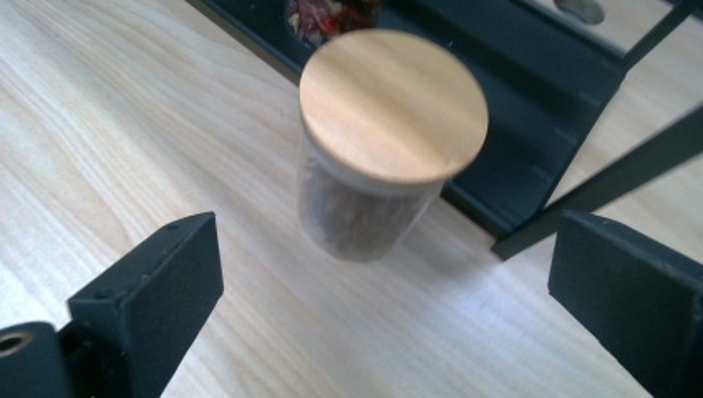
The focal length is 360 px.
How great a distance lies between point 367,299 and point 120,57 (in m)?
0.208

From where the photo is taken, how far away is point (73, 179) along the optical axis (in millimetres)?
182

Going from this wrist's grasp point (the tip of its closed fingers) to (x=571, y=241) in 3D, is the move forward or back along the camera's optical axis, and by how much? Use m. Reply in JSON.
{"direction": "back", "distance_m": 0.029}

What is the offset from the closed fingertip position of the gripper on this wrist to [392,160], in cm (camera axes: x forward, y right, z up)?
(0.1, 0.4, 1.9)

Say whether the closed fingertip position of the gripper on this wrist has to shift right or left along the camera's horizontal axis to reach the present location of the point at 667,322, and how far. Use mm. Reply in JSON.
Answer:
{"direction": "right", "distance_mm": 46}

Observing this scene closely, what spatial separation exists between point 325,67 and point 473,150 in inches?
2.30

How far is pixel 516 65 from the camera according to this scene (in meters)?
0.255

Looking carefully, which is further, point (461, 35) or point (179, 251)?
point (461, 35)

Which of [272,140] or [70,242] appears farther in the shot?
[272,140]

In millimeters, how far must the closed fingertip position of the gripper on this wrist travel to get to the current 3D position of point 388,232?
43

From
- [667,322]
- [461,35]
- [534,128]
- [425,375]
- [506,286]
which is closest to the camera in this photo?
[667,322]

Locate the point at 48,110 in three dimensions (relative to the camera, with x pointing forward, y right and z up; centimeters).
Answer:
(19.7, -16.7, 4.9)

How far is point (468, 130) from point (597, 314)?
69 millimetres

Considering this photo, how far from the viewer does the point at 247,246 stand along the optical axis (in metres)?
0.181

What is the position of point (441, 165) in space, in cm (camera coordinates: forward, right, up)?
(11.5, 2.9, 1.1)

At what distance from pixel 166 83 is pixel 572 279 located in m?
0.229

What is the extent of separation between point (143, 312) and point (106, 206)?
0.147 m

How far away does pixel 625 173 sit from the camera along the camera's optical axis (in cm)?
12.3

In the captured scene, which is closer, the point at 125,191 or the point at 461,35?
the point at 125,191

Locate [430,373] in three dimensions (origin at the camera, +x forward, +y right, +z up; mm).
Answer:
(168, 37, -82)

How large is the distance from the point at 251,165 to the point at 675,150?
0.180m

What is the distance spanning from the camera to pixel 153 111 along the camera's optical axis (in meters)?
0.207

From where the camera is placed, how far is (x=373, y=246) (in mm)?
166

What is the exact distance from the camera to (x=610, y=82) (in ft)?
0.863

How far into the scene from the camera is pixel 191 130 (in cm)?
20.6

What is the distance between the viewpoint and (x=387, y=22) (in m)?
0.256

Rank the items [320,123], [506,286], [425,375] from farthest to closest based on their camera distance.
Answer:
1. [506,286]
2. [425,375]
3. [320,123]
